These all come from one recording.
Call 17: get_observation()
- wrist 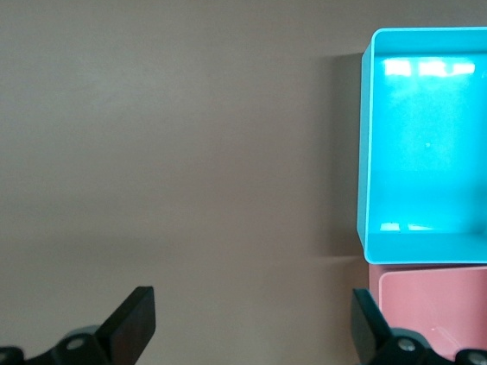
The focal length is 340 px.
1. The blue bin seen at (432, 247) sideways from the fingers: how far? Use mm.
253 mm to the right
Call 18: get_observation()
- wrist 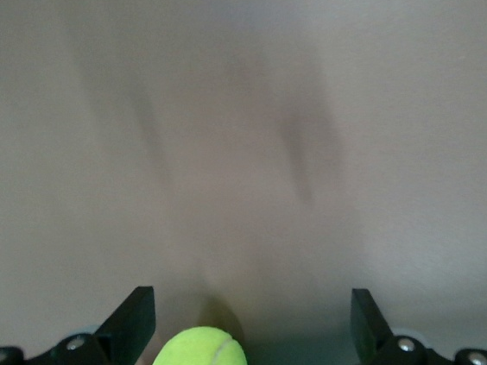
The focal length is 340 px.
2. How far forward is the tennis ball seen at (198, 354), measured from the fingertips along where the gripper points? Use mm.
35 mm
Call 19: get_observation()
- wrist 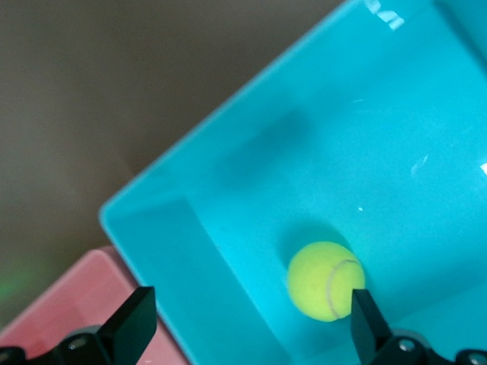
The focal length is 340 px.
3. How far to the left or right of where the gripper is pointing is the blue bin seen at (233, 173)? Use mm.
32 mm to the left
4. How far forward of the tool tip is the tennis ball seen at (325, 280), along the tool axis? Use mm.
97 mm
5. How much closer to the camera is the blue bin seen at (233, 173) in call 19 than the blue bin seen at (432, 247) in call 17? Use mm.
189 mm
